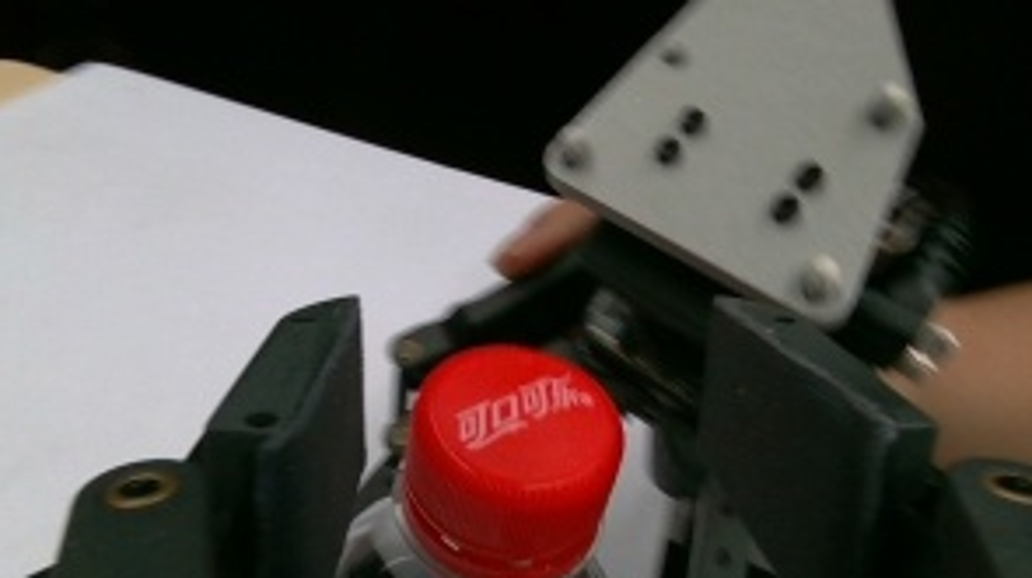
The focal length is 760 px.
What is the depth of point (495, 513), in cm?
10.3
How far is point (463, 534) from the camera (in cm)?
10.6
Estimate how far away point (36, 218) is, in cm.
43.8
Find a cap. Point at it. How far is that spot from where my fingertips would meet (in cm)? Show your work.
Where the fingertips would meet: pixel (554, 364), depth: about 11.2 cm
Cap: pixel (516, 457), depth: about 10.4 cm
Forward = object depth - fingertip depth = 10.4 - 11.2 = -0.8 cm
Right of the fingertips: about -0.6 cm
Down from the fingertips: about 1.3 cm
Straight-line distance = sqrt(forward^2 + right^2 + down^2) = sqrt((-0.8)^2 + (-0.6)^2 + 1.3^2) = 1.6 cm
